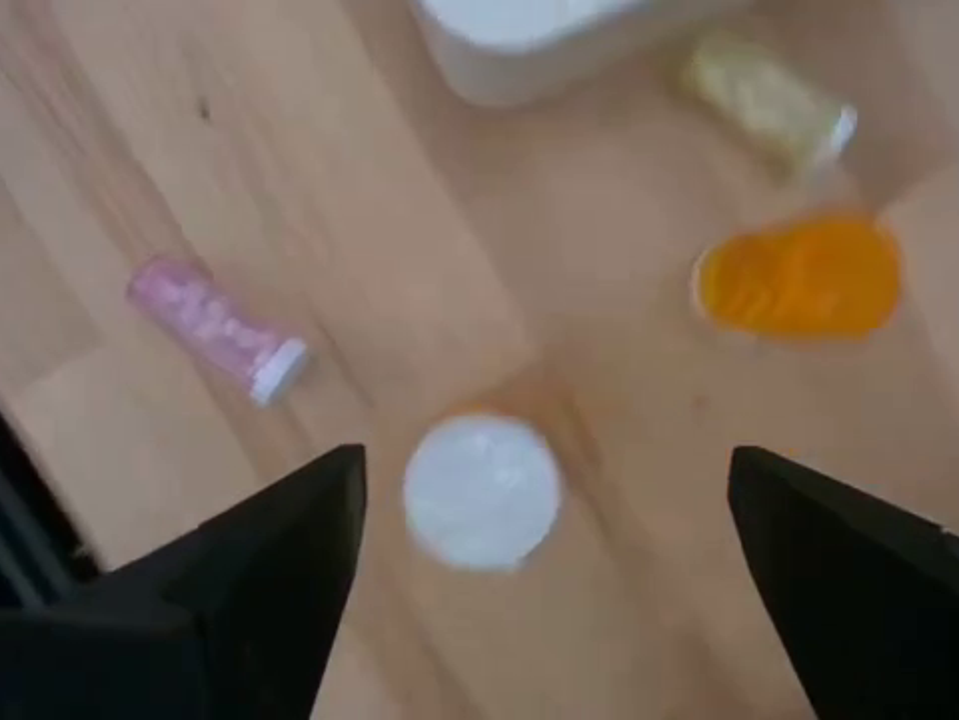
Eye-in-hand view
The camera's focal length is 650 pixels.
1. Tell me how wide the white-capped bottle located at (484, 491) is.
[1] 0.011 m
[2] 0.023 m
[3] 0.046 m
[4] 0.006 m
3
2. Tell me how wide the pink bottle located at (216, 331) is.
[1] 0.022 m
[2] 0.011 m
1
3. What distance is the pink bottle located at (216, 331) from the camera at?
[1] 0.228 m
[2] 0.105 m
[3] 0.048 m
1
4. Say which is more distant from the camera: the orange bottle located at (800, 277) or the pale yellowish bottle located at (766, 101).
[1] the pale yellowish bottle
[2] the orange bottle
1
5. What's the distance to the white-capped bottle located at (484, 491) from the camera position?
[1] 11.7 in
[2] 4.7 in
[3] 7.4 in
3
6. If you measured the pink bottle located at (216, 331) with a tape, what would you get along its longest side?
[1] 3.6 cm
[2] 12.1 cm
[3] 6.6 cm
3
